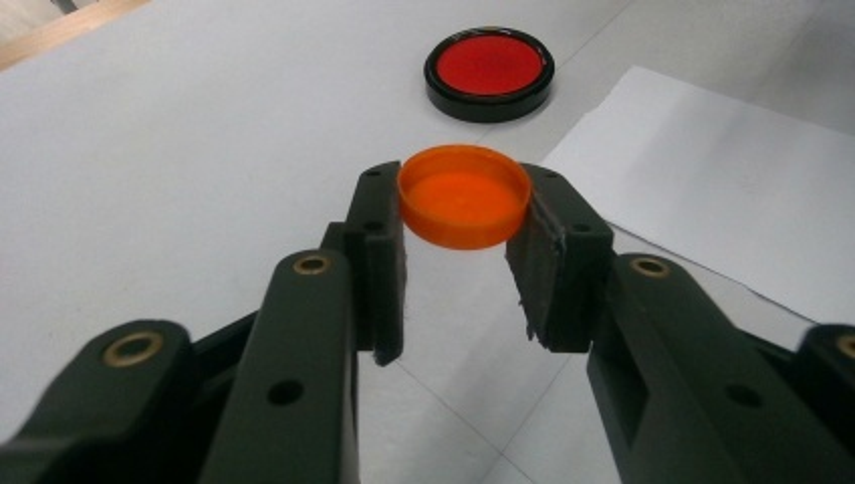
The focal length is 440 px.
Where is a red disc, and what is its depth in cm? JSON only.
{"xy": [491, 65], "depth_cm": 23.0}
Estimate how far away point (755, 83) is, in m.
0.224
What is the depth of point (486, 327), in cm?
15.9
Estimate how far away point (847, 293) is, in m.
0.155
